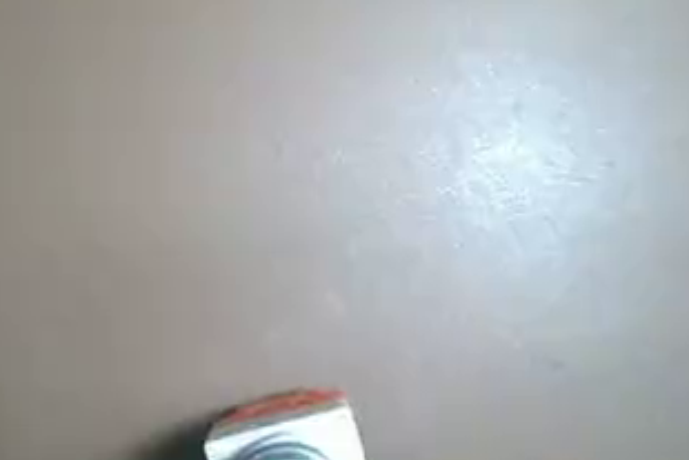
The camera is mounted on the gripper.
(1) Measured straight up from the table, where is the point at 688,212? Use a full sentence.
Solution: Relative to the table, the height of the point at 688,212 is 0.000 m.
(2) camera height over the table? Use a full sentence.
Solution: The lens's height over the table is 0.251 m.
